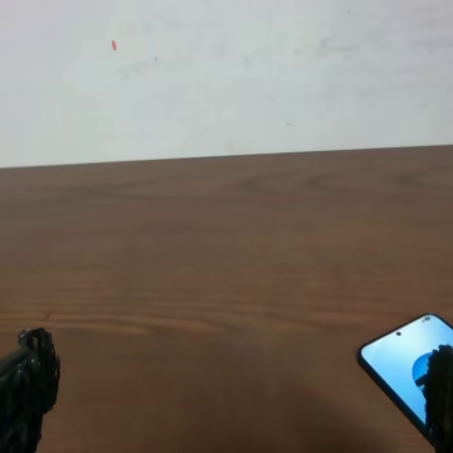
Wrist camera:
my fingertips and the phone: how far apart?
[A] 15 cm [B] 22 cm [C] 11 cm [D] 31 cm
=> [B] 22 cm
